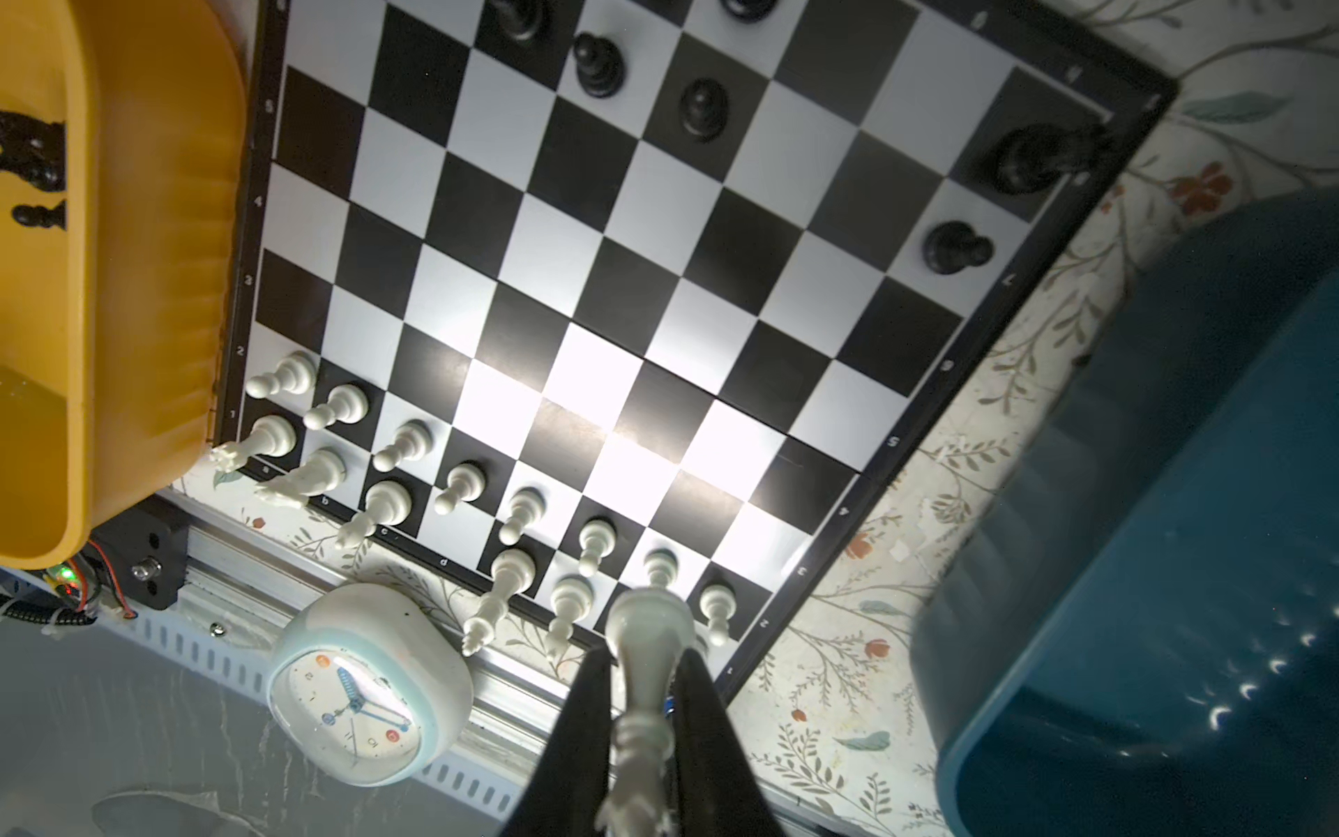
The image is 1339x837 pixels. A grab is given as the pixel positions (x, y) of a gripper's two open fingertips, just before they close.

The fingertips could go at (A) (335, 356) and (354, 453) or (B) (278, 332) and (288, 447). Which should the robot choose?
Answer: A

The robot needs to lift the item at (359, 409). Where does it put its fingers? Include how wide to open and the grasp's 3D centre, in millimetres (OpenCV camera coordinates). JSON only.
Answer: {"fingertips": [[321, 364], [368, 444]], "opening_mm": 37, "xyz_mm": [-129, -1, 202]}

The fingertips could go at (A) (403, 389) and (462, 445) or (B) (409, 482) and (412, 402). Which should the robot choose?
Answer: B

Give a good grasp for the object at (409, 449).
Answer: [[382, 408], [436, 478]]

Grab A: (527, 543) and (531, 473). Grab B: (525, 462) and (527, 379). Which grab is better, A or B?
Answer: A

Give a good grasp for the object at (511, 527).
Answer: [[524, 541], [527, 475]]

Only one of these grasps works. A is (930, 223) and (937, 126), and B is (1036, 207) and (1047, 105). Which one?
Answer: B

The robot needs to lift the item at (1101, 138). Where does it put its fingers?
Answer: [[1036, 225], [1044, 86]]

